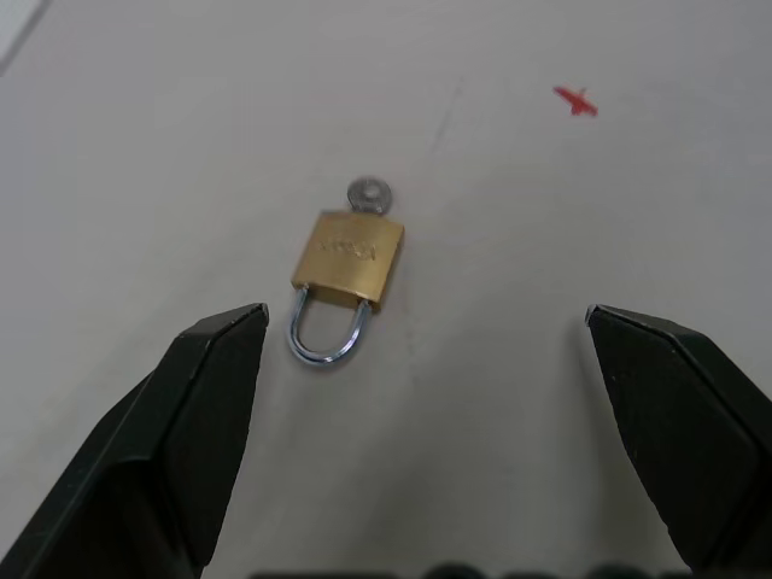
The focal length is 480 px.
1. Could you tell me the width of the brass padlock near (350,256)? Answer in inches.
0.9 inches
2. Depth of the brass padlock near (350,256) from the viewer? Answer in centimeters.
11.8 centimeters
